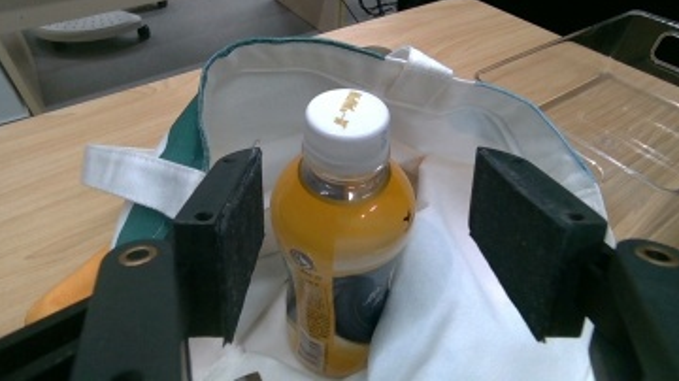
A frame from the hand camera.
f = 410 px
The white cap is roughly 3 cm across.
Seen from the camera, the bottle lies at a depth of 15 cm.
